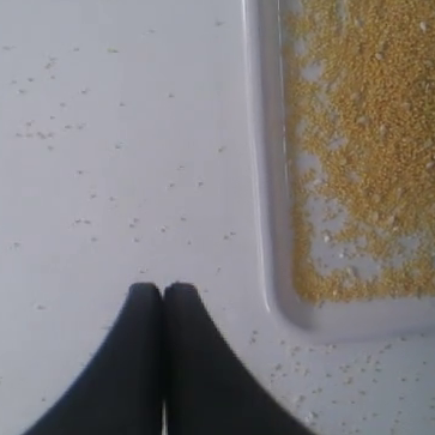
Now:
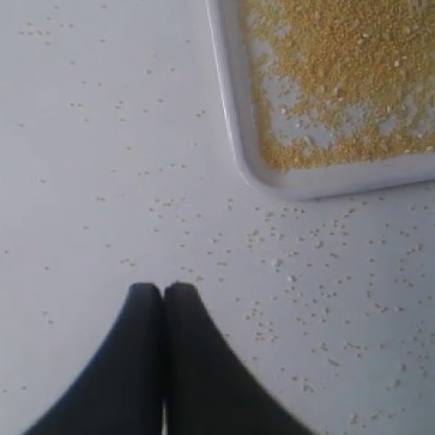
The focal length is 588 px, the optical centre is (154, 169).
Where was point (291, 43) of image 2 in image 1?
[346, 160]
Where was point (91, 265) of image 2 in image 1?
hidden
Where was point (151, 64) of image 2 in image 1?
[175, 176]
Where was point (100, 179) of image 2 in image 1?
[107, 306]
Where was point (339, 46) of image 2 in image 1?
[403, 167]
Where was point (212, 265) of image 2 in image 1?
hidden
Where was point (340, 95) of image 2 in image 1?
[396, 224]
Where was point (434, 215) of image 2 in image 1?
out of view
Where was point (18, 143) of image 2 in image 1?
[13, 264]
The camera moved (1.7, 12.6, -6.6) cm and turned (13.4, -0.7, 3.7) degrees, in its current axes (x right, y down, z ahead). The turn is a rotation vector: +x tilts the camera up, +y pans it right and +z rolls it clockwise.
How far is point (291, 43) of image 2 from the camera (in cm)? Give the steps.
Same point in image 1: (346, 160)
Lens distortion: small
Corrected for the turn = (346, 160) rotated by (-13.4, 0.7, -3.7) degrees = (362, 287)
Disparity in y = 287 - 43 = 244 px
Pixels from centre = 287 - 169 = 118 px
Depth = (focal length · move down - pixels from centre · move ahead) / disparity = (588 · 12.6 - 118 · (-6.6)) / 244 = (7408.8 - (-778.8)) / 244 = 8187.6 / 244 = 33.6 cm
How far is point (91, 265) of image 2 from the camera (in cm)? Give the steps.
Same point in image 1: hidden, so can't triangulate
Depth by eye ≈ 32.3 cm
